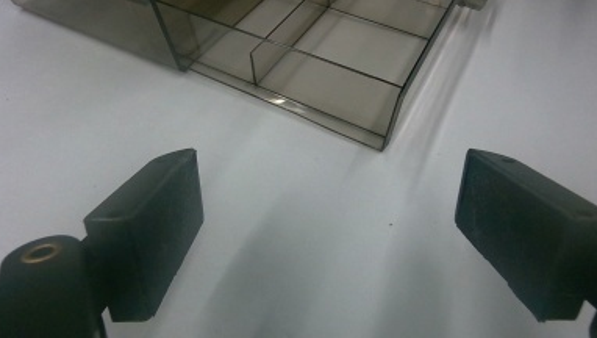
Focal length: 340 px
the point at [588, 183] camera distance - 4.8 inches
distance from the point at [114, 138] to the point at [471, 237] - 5.5 inches
the point at [589, 44] distance from viewpoint - 6.7 inches
viewer distance to the point at [296, 154] - 5.4 inches
estimated depth of the point at [413, 7] - 7.7 inches
the point at [471, 237] distance to camera - 3.1 inches
the point at [147, 125] depth value - 5.9 inches
the point at [296, 154] to the point at [589, 44] straight line - 6.5 inches
